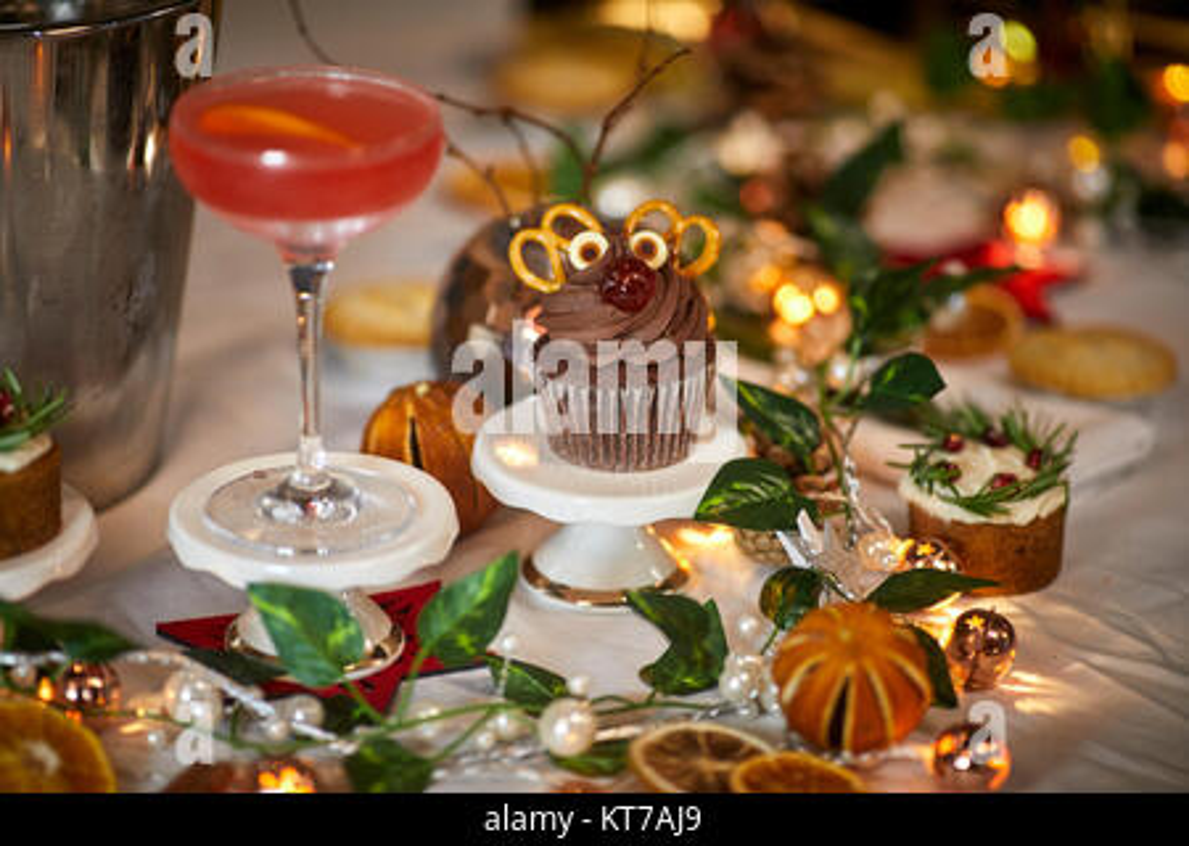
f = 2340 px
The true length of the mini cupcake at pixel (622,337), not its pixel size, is 9.5 cm.
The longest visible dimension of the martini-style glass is 16.2 cm.
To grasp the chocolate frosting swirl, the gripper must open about 6.1 cm.
